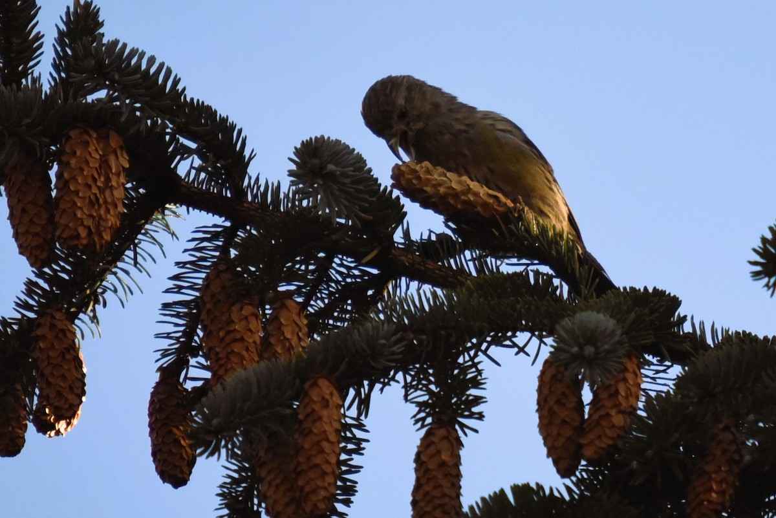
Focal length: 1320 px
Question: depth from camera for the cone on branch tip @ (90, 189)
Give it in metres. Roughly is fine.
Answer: 0.65 m

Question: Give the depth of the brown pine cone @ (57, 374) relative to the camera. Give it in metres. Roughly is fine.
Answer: 0.67 m

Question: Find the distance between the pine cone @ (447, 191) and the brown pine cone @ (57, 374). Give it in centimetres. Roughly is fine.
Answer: 24 cm

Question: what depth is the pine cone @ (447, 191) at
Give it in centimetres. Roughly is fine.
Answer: 74 cm

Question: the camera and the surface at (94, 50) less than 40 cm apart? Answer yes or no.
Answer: no

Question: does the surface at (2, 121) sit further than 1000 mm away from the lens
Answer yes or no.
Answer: no

